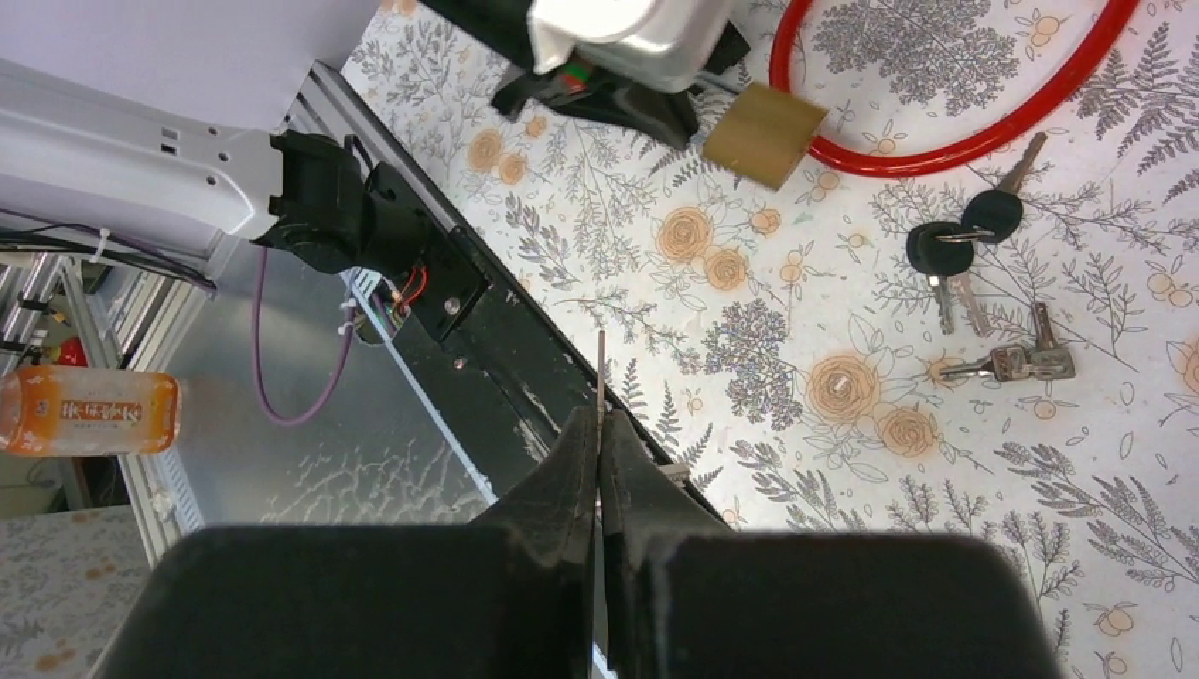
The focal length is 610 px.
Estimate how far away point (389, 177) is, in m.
0.580
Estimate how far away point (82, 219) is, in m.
0.654
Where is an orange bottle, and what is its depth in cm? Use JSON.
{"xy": [77, 410], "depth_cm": 64.3}
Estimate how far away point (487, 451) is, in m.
0.480
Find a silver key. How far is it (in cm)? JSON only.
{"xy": [959, 282], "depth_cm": 32.2}
